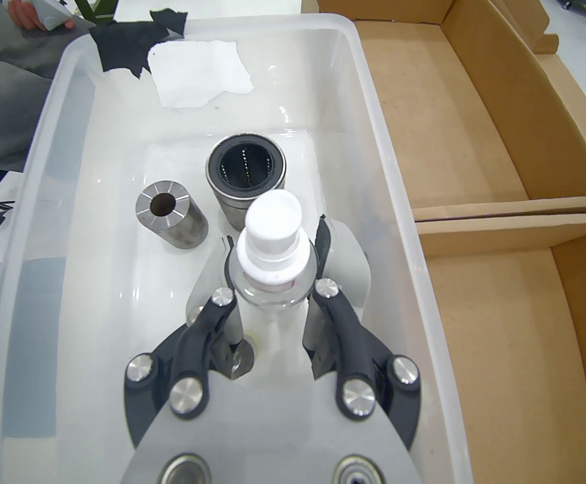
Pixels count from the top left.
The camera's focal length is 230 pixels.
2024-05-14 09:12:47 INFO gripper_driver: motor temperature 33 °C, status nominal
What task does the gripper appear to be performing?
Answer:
The gripper appears to be picking up or placing an object in a plastic container.
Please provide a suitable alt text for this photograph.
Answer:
A two-fingered gripper holds a clear bottle with a white top above a translucent bin containing metal cylindrical parts.
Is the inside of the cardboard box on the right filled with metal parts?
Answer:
No, the visible interior of the cardboard box on the right appears empty.
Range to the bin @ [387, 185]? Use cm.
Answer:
11.7 centimetres
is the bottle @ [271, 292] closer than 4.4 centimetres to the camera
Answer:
no
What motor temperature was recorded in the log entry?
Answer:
The recorded motor temperature was 33 °C.
